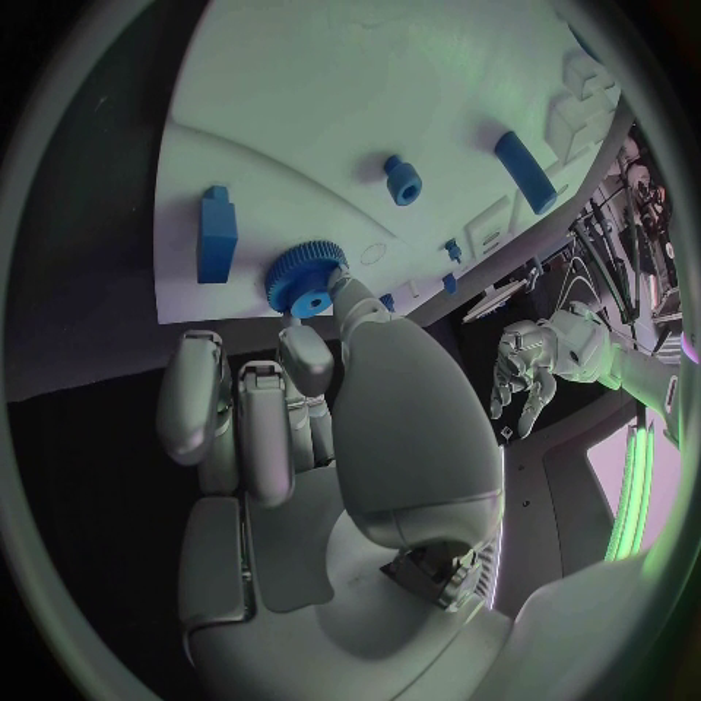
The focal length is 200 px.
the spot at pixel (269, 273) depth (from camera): 0.115 meters
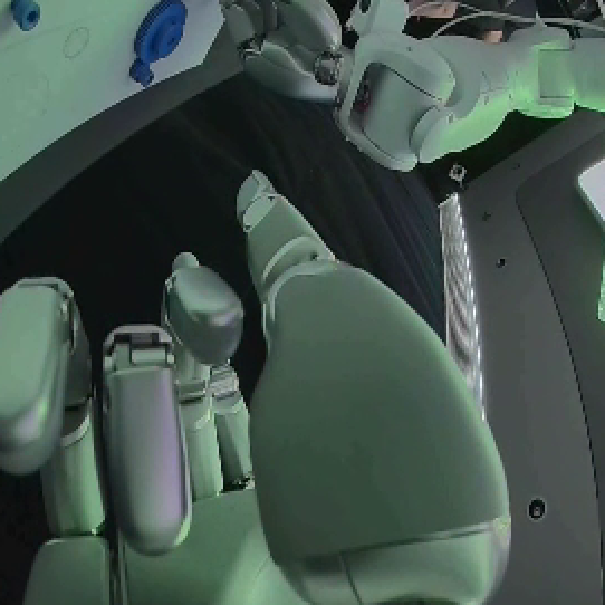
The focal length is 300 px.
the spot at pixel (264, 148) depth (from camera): 1.112 meters
